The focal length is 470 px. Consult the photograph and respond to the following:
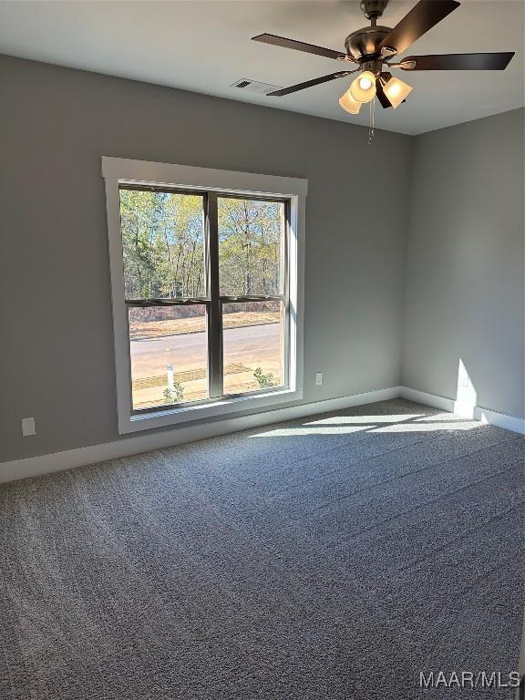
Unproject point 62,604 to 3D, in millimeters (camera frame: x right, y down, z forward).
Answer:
(-885, 1127, 2068)

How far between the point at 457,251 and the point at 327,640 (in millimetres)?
3762

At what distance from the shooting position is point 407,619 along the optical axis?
6.54ft

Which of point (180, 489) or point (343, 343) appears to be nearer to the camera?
point (180, 489)

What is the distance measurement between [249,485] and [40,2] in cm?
290

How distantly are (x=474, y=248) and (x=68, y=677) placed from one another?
14.3ft

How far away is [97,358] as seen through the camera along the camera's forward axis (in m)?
3.40

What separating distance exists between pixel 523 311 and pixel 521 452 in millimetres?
1209

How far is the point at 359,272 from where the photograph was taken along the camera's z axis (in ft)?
15.4

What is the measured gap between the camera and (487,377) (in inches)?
172

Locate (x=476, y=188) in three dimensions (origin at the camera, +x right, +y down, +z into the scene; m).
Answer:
(1.97, -1.49, 4.30)

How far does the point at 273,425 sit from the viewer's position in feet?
14.1

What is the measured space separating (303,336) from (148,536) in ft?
7.74

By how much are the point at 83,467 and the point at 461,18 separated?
358 cm

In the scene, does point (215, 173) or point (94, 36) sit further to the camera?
point (215, 173)

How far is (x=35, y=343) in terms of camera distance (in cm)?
315

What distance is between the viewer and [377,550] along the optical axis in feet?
8.07

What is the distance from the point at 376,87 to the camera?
231 cm

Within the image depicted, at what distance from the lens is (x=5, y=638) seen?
1884 millimetres

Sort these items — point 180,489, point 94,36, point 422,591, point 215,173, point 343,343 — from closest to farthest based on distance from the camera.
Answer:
point 422,591 → point 94,36 → point 180,489 → point 215,173 → point 343,343

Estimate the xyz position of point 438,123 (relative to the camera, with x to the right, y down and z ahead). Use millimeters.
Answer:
(1637, -2102, 4340)

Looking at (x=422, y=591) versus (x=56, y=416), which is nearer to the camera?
(x=422, y=591)

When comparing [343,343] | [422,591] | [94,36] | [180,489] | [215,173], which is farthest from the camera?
[343,343]
